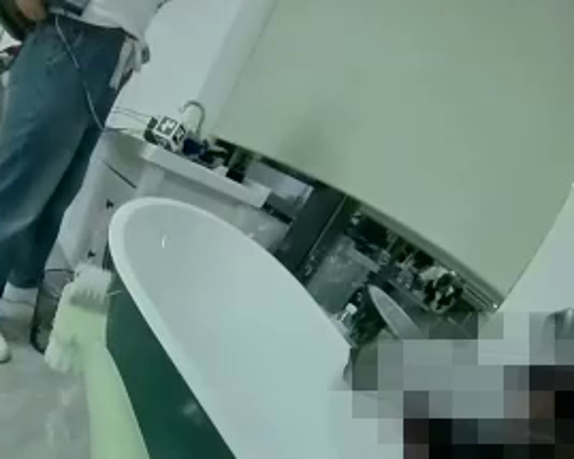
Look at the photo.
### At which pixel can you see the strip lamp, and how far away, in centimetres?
I'd need a view that shows the strip lamp, and this one doesn't.

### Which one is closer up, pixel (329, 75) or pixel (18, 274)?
Pixel (18, 274) is closest.

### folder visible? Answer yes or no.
no

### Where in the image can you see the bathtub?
(237, 359)

